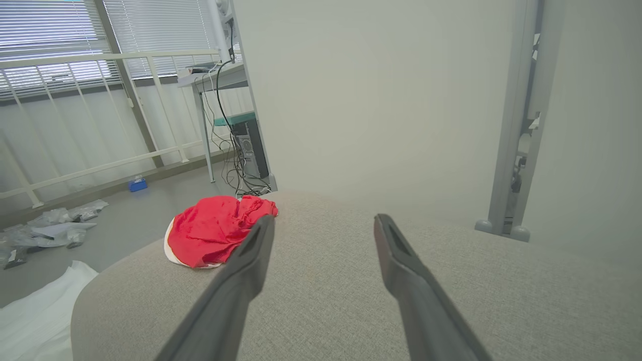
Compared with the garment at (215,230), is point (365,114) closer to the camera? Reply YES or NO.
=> NO
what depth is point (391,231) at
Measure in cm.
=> Depth: 9.3cm.
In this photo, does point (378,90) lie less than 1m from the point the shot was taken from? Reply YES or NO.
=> YES
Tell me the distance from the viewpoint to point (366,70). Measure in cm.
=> Looks like 66.2cm.
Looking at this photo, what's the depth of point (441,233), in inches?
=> About 14.4in.
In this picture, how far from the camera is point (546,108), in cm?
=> Looks like 45.0cm.
